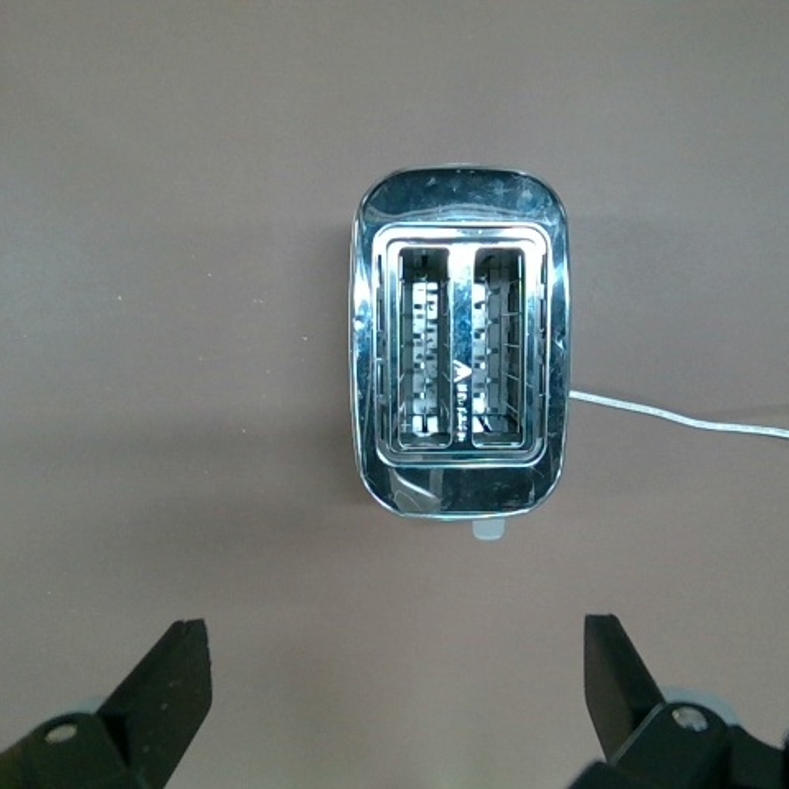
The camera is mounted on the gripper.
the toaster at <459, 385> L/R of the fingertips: Right
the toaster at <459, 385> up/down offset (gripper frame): Up: 0.034 metres
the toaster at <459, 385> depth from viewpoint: 0.453 metres
